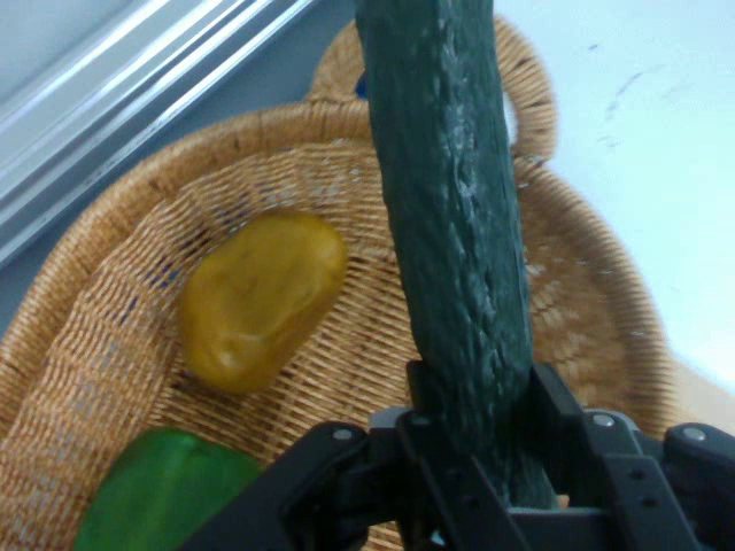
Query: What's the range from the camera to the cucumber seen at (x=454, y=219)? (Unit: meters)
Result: 0.149 m
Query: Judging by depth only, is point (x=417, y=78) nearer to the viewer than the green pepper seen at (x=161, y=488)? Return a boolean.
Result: True
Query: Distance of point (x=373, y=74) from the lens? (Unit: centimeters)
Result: 15.0 cm
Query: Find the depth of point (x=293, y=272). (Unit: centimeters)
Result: 31.2 cm
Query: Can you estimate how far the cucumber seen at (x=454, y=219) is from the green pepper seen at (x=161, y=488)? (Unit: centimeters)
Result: 18.1 cm
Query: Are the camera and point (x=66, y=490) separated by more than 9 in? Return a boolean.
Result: True
